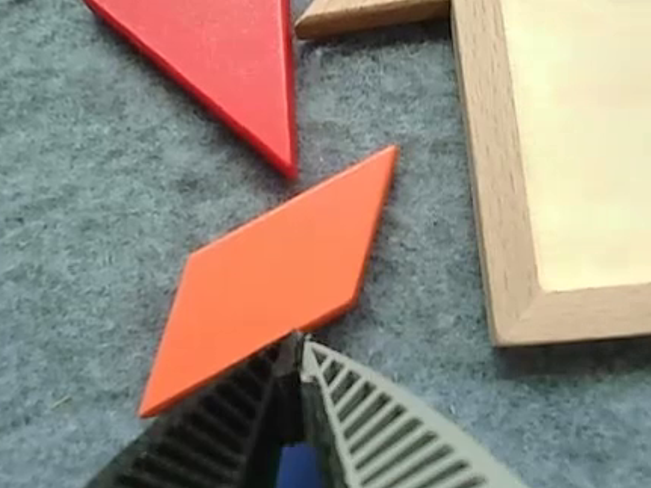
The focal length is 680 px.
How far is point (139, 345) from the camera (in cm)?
14.6
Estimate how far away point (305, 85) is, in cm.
15.5
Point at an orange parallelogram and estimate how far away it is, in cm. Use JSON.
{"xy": [272, 277], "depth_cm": 13.8}
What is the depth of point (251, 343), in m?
0.136
